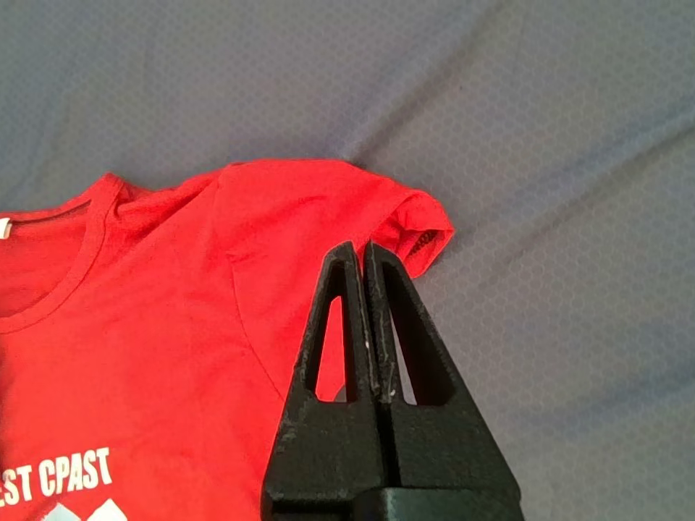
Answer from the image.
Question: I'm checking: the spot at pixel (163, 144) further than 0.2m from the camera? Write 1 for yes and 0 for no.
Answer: 1

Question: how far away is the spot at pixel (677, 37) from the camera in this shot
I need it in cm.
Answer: Roughly 29.7cm.

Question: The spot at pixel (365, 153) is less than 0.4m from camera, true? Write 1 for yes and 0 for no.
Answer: 1

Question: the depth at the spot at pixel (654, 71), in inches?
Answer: Roughly 11.7in.

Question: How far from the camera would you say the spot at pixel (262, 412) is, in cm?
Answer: Roughly 31.5cm.

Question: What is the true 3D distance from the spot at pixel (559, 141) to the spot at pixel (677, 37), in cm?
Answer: Roughly 9.2cm.

